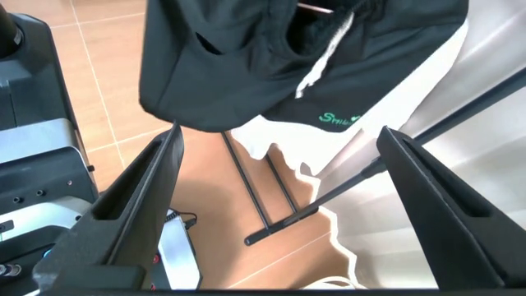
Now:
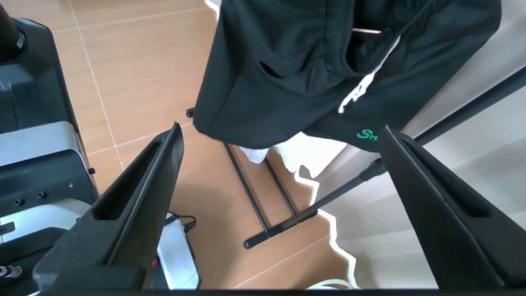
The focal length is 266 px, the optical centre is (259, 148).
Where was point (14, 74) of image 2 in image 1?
[12, 70]
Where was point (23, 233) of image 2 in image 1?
[22, 232]
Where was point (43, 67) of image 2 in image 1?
[41, 64]
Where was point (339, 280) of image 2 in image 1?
[339, 277]
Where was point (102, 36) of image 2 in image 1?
[102, 32]
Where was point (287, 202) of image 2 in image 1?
[288, 199]
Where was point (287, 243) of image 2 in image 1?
[287, 240]
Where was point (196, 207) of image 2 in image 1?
[197, 204]
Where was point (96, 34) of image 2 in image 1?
[96, 29]
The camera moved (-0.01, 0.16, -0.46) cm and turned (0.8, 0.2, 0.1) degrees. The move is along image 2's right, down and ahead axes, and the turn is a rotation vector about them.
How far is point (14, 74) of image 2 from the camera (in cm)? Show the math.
In image 1: (12, 70)
Lens distortion: small
Without the rotation = (12, 70) rotated by (-0.8, -0.2, -0.1) degrees = (11, 74)
Parallax in x = 11 − 14 = -3 px, too small to triangulate
Depth ≈ 39.9 cm
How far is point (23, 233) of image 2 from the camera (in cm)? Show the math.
In image 1: (22, 232)
Lens distortion: small
Without the rotation = (22, 232) rotated by (-0.8, -0.2, -0.1) degrees = (19, 237)
Parallax in x = 19 − 23 = -4 px, too small to triangulate
Depth ≈ 33.4 cm
